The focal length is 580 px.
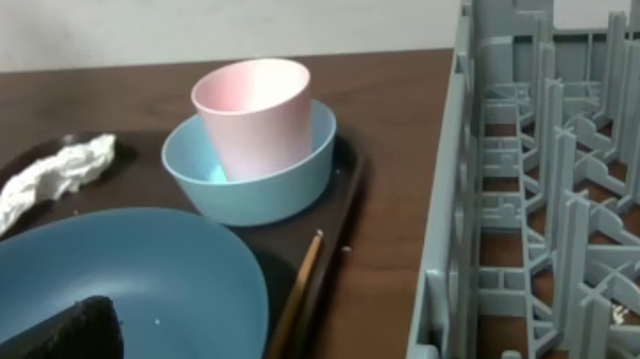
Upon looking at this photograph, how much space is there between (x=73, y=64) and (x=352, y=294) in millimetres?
522

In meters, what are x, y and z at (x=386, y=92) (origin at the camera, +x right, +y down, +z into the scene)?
(0.063, -0.081, 0.526)

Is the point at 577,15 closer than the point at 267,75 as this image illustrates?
No

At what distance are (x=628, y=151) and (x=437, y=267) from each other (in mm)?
235

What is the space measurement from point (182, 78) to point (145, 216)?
0.325m

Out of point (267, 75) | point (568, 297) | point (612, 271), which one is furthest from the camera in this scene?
point (267, 75)

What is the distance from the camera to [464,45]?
0.348m

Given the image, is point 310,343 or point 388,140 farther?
point 388,140

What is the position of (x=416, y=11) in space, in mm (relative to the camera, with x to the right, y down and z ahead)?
(100, -174, 576)

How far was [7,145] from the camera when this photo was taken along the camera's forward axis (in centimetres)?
55.9

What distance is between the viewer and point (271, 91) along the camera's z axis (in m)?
0.394

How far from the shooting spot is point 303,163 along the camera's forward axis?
0.368m

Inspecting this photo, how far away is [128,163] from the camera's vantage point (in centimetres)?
49.1

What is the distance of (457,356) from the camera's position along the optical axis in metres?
0.214

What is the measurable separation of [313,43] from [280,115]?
293 mm

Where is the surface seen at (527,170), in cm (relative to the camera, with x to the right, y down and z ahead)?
(14.1, -0.6, 37.4)

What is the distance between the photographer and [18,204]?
1.416ft

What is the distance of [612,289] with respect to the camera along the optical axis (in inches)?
10.80

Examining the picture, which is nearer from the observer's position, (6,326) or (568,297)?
(568,297)

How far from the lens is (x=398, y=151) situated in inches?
17.45

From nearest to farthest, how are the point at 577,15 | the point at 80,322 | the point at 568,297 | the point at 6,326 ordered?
the point at 80,322
the point at 568,297
the point at 6,326
the point at 577,15

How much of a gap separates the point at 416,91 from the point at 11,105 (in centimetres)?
42.7

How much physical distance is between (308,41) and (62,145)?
0.856ft
